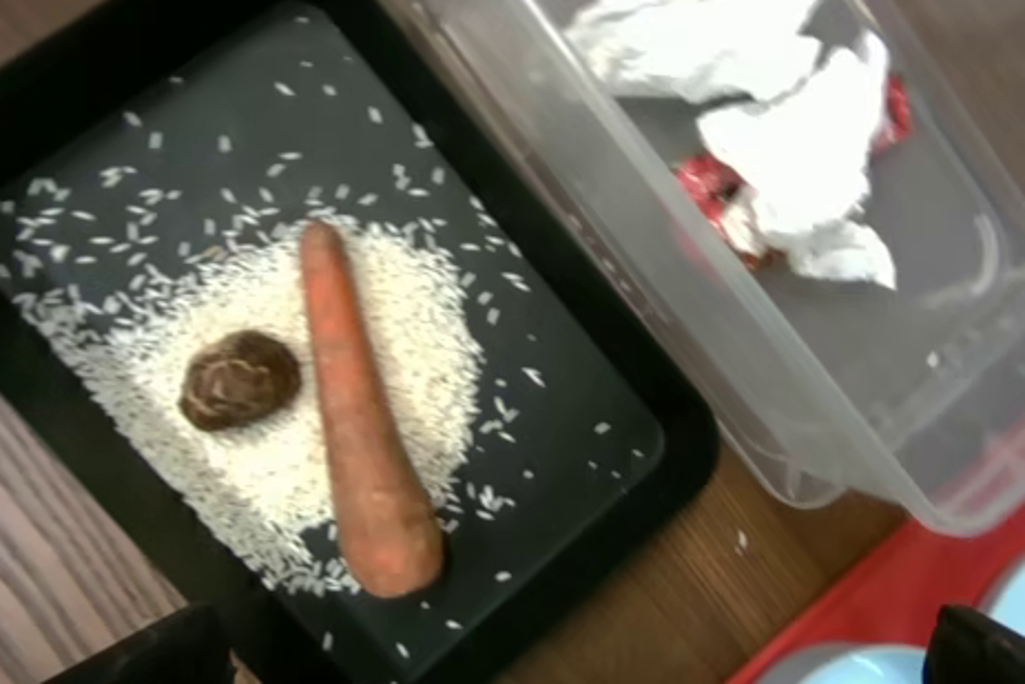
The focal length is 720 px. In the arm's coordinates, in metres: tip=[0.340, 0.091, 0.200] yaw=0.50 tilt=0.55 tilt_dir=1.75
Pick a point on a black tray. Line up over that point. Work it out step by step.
Black tray: at (29, 118)
Where the gripper would land: (485, 502)
Gap right in the image ~ -0.166 m
Gap up in the image ~ 0.140 m
Image right, in the arm's axes = (cos(yaw), sin(yaw)) = (cos(0.50), sin(0.50)) = (0.878, 0.479)
Image up, in the arm's axes = (-sin(yaw), cos(yaw)) = (-0.479, 0.878)
Move = gap right * image right + gap up * image up = -0.166 * (0.878, 0.479) + 0.140 * (-0.479, 0.878) = (-0.213, 0.043) m
Goal = tip + move = (0.340, 0.091) + (-0.213, 0.043) = (0.127, 0.134) m
Distance to move = sqrt((-0.213)**2 + 0.043**2) = 0.217 m
Lined up before moving (within 0.02 m)? 0.217 >= 0.02, so no
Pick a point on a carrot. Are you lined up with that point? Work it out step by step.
Carrot: at (392, 541)
Where the gripper would land: (485, 502)
Gap right in the image ~ -0.035 m
Gap up in the image ~ -0.009 m
Image right, in the arm's axes = (cos(yaw), sin(yaw)) = (cos(0.50), sin(0.50)) = (0.878, 0.479)
Image up, in the arm's axes = (-sin(yaw), cos(yaw)) = (-0.479, 0.878)
Move = gap right * image right + gap up * image up = -0.035 * (0.878, 0.479) + (-0.009) * (-0.479, 0.878) = (-0.026, -0.025) m
Goal = tip + move = (0.340, 0.091) + (-0.026, -0.025) = (0.314, 0.066) m
Distance to move = sqrt((-0.026)**2 + (-0.025)**2) = 0.036 m
Lined up (within 0.02 m)? 0.036 >= 0.02, so no
